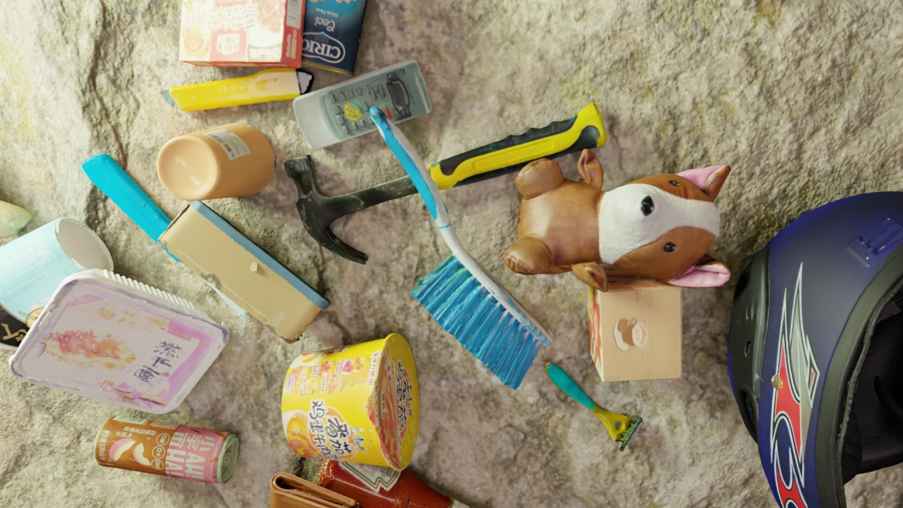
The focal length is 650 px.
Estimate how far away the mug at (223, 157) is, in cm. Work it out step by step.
Opposite edges: (156, 166), (274, 157)
True size across the view ~ 11.6 cm
Size in the image = sqrt((274 - 156)**2 + (166 - 157)**2) = 118 px
Distance = focal length * true size / size in the image = 650 * 11.6 / 118 = 63.9 cm
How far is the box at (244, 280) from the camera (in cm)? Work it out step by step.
Opposite edges: (174, 218), (310, 324)
True size across the view ~ 17.7 cm
Size in the image = sqrt((310 - 174)**2 + (324 - 218)**2) = 172 px
Distance = focal length * true size / size in the image = 650 * 17.7 / 172 = 66.9 cm
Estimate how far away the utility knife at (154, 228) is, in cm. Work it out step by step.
Opposite edges: (90, 158), (245, 313)
True size across the view ~ 23.9 cm
Size in the image = sqrt((245 - 90)**2 + (313 - 158)**2) = 219 px
Distance = focal length * true size / size in the image = 650 * 23.9 / 219 = 70.9 cm
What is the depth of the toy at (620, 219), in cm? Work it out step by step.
Opposite edges: (506, 250), (729, 276)
True size across the view ~ 21.0 cm
Size in the image = sqrt((729 - 506)**2 + (276 - 250)**2) = 225 px
Distance = focal length * true size / size in the image = 650 * 21.0 / 225 = 60.7 cm
